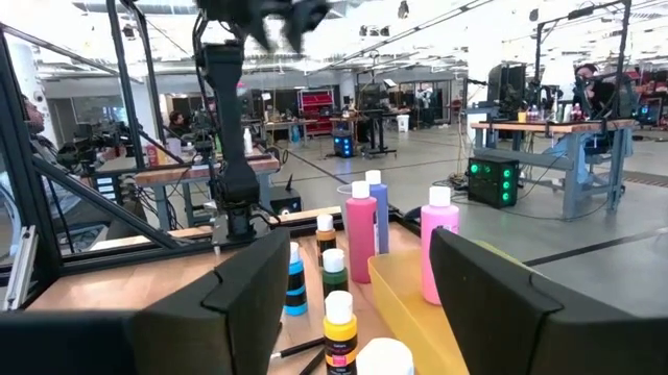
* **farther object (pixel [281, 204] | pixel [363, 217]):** Pixel [281, 204].
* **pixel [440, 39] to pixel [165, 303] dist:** 5.98 m.
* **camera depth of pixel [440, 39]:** 5.30 m.
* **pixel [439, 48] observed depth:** 5.35 m.
